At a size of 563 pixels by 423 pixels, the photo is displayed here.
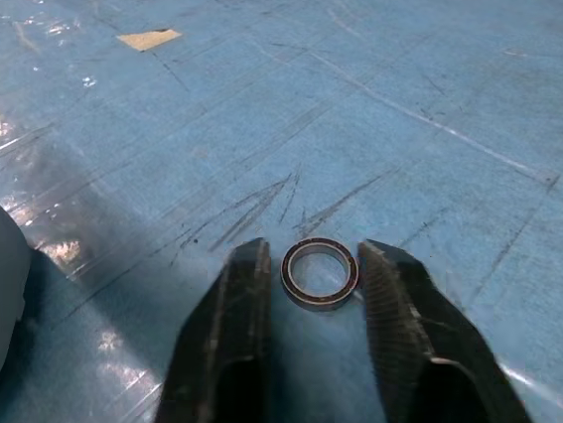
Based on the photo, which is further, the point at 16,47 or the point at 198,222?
the point at 16,47

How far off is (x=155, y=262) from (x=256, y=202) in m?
0.036

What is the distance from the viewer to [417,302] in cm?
7.0

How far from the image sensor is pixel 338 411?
0.282ft

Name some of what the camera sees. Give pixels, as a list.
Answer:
- small ring (319,273)

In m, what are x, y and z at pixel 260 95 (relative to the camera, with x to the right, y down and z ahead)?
(-0.009, -0.048, 0.161)

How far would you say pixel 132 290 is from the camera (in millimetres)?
108

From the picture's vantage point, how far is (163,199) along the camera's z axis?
0.417 ft

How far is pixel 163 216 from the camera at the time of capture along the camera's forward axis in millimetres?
123

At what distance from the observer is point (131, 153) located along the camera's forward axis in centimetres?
14.3

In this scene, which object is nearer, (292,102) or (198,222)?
(198,222)

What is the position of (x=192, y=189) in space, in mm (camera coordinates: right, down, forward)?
(-30, -7, 129)

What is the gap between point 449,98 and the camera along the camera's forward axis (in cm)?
15.6

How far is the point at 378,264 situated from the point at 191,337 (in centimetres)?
4.1

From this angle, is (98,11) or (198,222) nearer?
(198,222)

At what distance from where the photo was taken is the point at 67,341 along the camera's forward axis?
0.326 feet

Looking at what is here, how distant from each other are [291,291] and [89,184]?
8.2 centimetres
